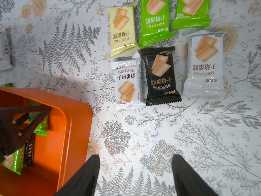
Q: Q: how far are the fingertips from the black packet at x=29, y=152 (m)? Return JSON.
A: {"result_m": 0.285}
